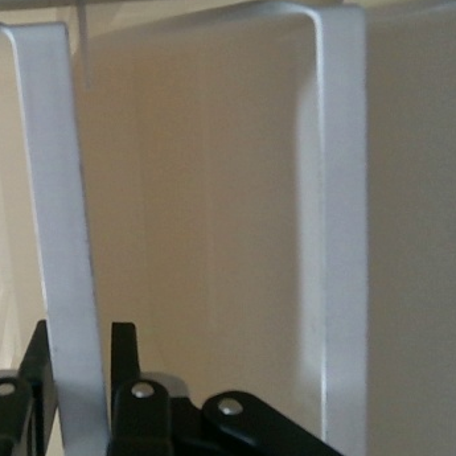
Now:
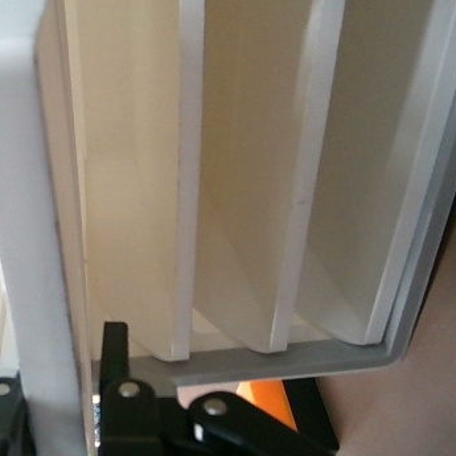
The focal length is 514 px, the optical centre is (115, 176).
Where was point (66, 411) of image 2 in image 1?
moved
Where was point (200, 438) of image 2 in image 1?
on the gripper
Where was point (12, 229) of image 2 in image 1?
moved
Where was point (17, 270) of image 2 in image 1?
moved
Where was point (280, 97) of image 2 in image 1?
[449, 253]
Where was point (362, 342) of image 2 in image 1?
out of view
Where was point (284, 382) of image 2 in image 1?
out of view
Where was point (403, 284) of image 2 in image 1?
out of view
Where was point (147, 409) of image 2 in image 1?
on the gripper
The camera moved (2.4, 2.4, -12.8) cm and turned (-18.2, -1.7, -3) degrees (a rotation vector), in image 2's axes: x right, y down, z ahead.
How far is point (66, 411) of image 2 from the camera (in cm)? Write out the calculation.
Match in image 1: it moved, so can't triangulate
Estimated depth ≈ 11.3 cm
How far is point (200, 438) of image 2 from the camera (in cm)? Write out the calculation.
Match in image 1: it moves with the camera, so can't triangulate
Estimated depth ≈ 10.7 cm
